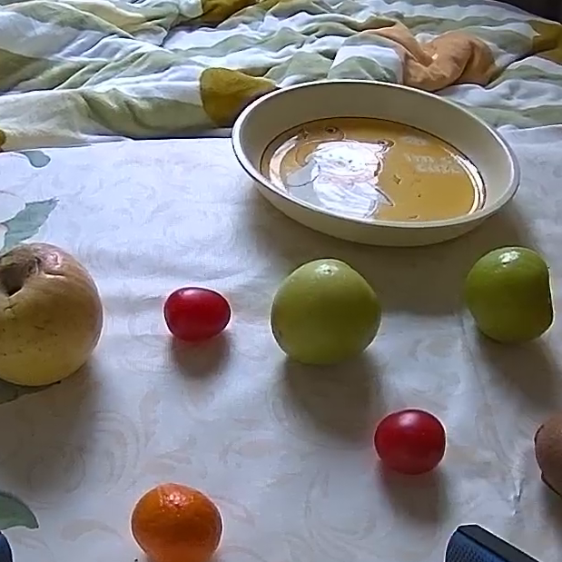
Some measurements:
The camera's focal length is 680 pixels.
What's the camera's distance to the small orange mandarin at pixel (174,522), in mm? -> Maybe 262 mm.
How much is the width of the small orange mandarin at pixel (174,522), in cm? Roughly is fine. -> roughly 4 cm
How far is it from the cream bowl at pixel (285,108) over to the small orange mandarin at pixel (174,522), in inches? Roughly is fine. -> I'd say 14 in.
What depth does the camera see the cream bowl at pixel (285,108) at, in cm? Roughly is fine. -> That's 48 cm.
